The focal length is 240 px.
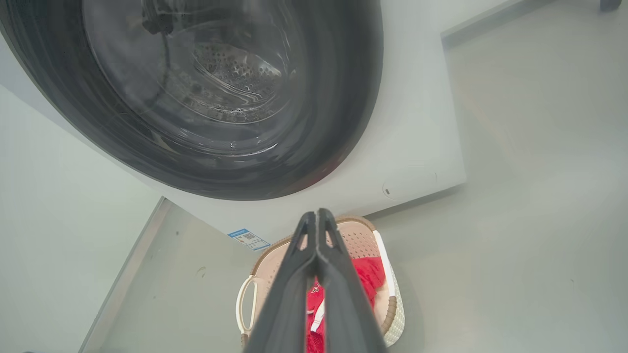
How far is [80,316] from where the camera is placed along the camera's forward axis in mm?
788

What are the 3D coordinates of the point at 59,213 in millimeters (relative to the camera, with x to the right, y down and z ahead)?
(-852, 56, 780)

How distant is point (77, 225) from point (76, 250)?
0.087m

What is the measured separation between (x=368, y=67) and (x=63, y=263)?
3.557 feet

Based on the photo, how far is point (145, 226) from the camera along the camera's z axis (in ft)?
3.351

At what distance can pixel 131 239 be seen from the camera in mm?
969

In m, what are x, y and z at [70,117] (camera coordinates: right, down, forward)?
(-0.342, -0.112, 0.327)

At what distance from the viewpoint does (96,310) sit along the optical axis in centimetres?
83.0

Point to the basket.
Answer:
[356, 239]

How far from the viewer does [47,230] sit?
74.2 cm

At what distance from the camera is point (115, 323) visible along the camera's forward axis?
83.8cm

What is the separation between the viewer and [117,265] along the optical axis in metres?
0.912

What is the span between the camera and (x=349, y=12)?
0.251 meters
